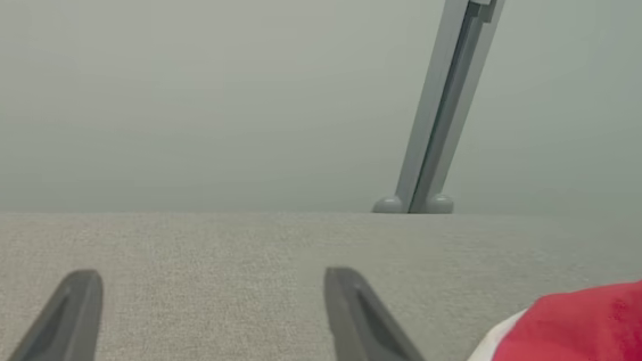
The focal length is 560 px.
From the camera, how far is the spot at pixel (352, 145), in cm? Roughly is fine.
~72 centimeters.

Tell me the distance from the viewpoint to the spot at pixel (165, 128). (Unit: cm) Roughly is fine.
~64 centimeters.

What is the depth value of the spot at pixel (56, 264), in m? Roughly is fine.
~0.32 meters.

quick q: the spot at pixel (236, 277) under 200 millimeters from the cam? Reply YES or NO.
NO.

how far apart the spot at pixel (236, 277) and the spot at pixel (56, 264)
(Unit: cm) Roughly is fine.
~11 centimeters.

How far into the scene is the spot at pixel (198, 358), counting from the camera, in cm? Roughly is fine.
~27 centimeters.

